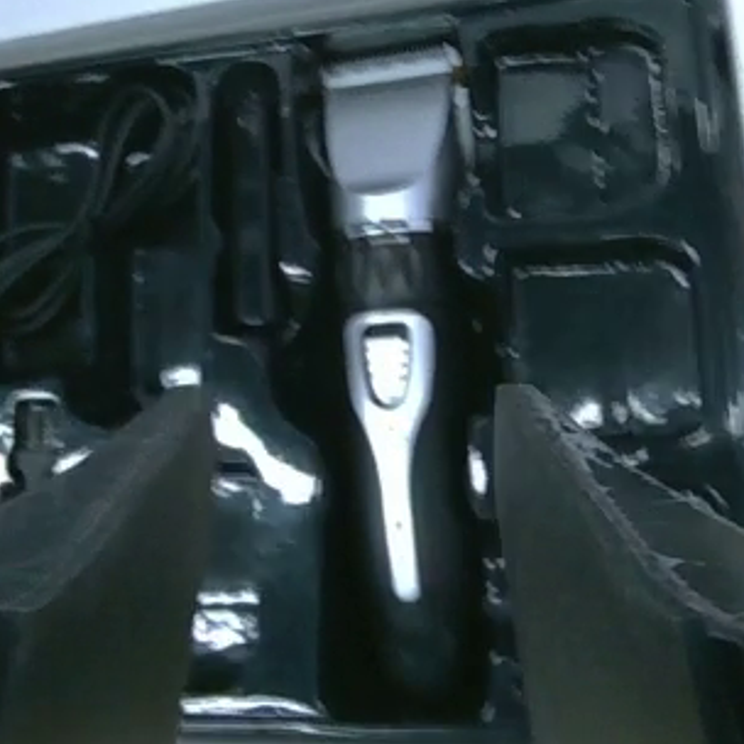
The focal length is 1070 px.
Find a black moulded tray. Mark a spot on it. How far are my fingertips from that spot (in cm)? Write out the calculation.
Where the fingertips would meet: at (351, 419), depth ≈ 14.8 cm
Black moulded tray: at (600, 238), depth ≈ 27.7 cm
Ahead = object depth − fingertip depth = 27.7 − 14.8 = 12.9 cm
Right of the fingertips ≈ 6.3 cm
Down from the fingertips ≈ -2.4 cm
Distance = √(ahead² + right² + down²) = √(12.9² + 6.3² + (-2.4)²) = 14.6 cm
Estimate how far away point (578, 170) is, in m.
0.29
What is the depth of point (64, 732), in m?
0.07
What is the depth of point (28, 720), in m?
0.07
